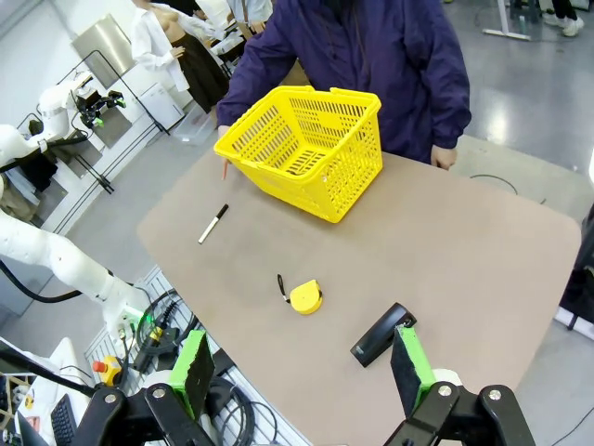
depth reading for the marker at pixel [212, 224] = 107 centimeters
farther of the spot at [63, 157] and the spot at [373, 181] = the spot at [63, 157]
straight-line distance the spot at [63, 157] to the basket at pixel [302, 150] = 368 centimeters
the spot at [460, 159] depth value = 178 centimeters
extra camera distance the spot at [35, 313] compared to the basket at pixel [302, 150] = 221 centimeters
